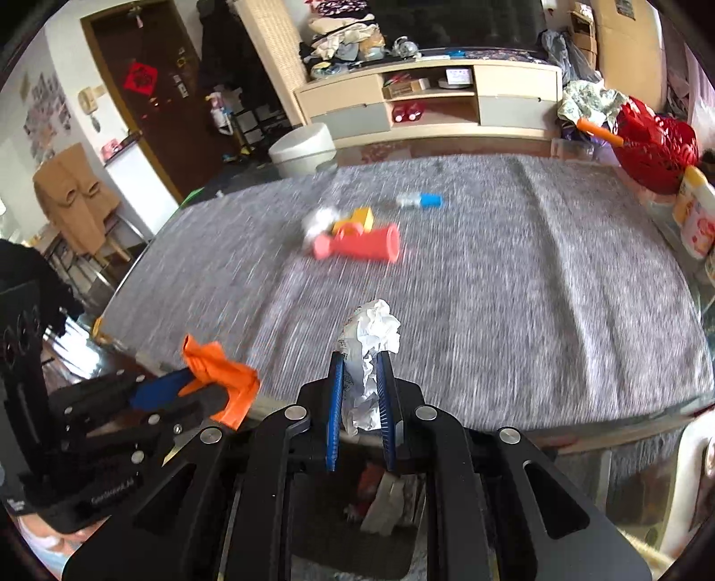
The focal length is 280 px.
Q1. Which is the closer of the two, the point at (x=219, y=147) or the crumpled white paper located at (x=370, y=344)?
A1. The crumpled white paper located at (x=370, y=344).

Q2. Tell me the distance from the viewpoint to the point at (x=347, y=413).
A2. Roughly 117 mm.

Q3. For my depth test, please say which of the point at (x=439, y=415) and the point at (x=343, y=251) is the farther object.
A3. The point at (x=343, y=251).

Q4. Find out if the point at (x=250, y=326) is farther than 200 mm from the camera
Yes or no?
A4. Yes.

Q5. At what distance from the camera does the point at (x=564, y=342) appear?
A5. Roughly 174 mm.

